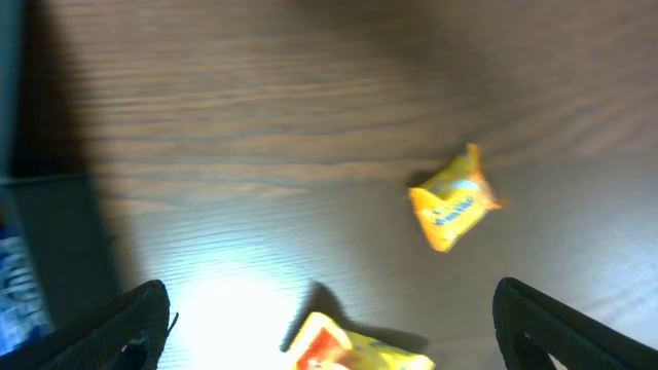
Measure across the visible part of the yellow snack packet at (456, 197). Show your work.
Actual size: about 6.5 cm
Edges: (421, 225), (483, 177)
Size in pixels = sqrt((483 - 421)^2 + (225 - 177)^2) = 78 px
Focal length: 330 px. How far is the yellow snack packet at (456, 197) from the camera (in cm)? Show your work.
Depth = focal length * actual size / size in pixels = 330 * 6.5 / 78 = 27.5 cm
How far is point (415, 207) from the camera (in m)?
0.295
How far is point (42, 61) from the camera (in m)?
0.245
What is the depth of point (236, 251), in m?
0.281
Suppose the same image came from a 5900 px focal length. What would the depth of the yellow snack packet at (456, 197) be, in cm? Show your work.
Depth = focal length * actual size / size in pixels = 5900 * 6.5 / 78 = 491.7 cm
